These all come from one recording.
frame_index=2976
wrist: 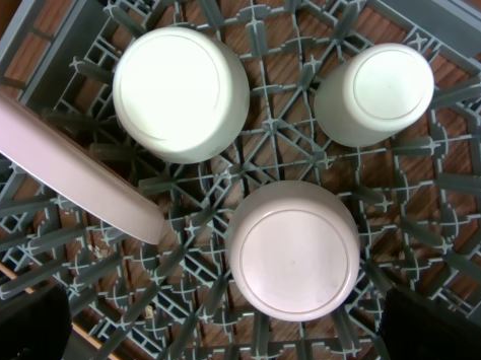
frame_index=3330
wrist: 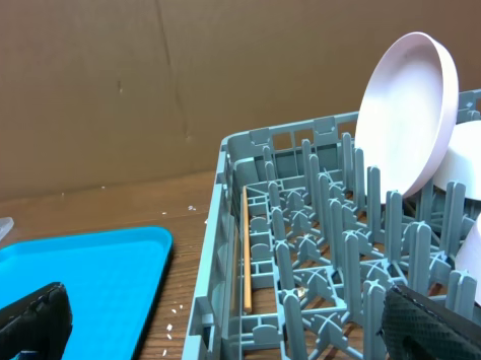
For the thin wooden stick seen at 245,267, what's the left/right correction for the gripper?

Right 20 mm.

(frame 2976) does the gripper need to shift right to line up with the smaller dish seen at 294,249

Yes.

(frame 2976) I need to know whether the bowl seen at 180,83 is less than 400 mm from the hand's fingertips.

Yes.

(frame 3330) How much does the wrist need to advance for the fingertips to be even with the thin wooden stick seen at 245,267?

202 mm.

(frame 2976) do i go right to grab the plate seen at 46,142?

No.

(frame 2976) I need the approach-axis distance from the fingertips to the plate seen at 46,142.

93 mm.

